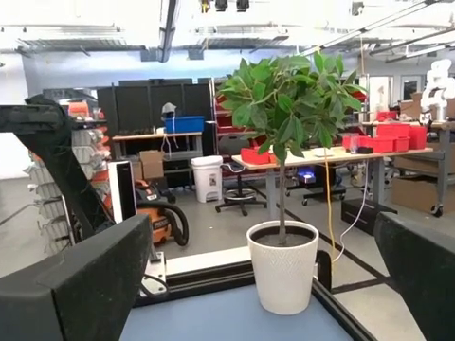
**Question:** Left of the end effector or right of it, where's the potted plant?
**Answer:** right

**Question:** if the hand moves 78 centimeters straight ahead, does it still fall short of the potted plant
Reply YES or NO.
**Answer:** NO.

